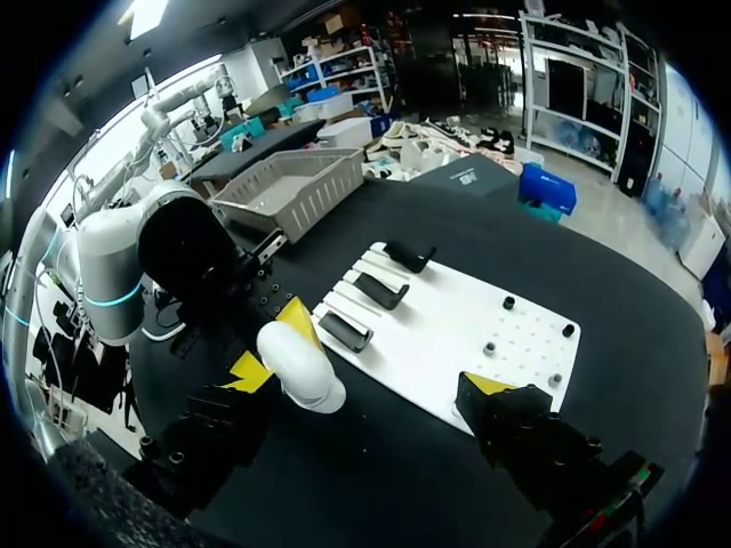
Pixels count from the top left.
Seen from the camera, the earbud case seen at 299,368 lies at a depth of 11cm.
Compared with pixel 327,453, pixel 431,279 is farther from the lens by 9cm.
Along the depth axis, pixel 563,214 lies beyond pixel 402,343 by 66cm.
Looking at pixel 252,129 and pixel 264,152, the one further back is pixel 252,129.
The depth of pixel 403,453 is 18cm.
The distance of the earbud case seen at 299,368 from pixel 563,214 is about 137cm.
The distance from pixel 402,343 to pixel 431,279 is 9cm.
